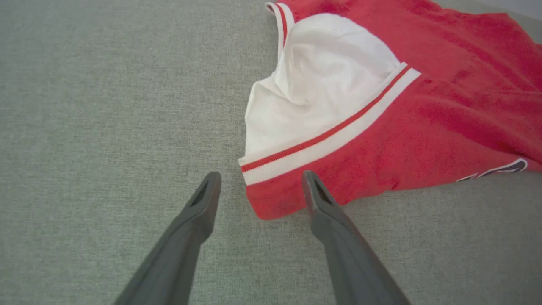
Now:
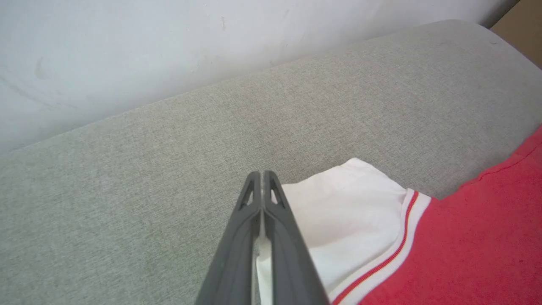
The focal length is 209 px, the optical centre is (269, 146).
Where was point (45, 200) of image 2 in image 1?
out of view
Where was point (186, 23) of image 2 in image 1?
out of view
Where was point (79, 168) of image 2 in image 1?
out of view
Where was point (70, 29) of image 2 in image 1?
out of view
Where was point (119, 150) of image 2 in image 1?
out of view
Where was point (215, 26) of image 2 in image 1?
out of view
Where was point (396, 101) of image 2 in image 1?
out of view
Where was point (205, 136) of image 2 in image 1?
out of view
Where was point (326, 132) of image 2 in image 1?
out of view
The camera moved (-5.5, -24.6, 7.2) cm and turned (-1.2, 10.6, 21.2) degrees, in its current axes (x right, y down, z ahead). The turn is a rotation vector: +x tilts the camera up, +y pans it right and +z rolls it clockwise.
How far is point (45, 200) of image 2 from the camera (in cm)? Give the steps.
Match in image 1: out of view, so can't triangulate
Depth by eye ≈ 16.1 cm
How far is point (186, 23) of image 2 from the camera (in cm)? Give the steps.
Match in image 1: out of view, so can't triangulate
Depth by eye ≈ 26.3 cm
